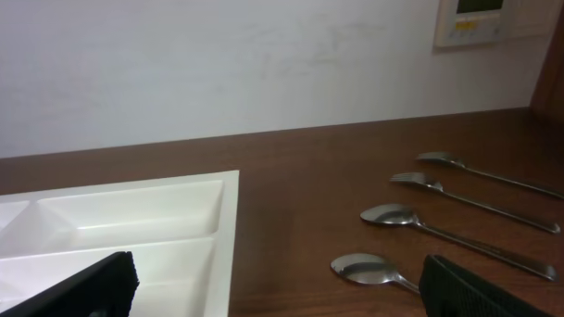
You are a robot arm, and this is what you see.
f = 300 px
The spot at pixel (422, 60) sits 59 cm from the camera.
The distance between the camera and the spot at pixel (205, 283) comes out to 30 cm.
Between the spot at pixel (465, 145) and the spot at pixel (410, 124), the one more in the foreground is the spot at pixel (465, 145).
A string stretched from the spot at pixel (82, 289) to the spot at pixel (410, 124) would measure 64 cm.
From where the picture was taken, the spot at pixel (82, 289) is about 7 cm away.
The 3D distance between the spot at pixel (205, 283) and the spot at pixel (465, 145) comes to 48 cm.
Measured from the camera, the spot at pixel (460, 223) is 36 cm away.
A straight line from the spot at pixel (206, 222) to the spot at pixel (460, 223) would be 31 cm long.
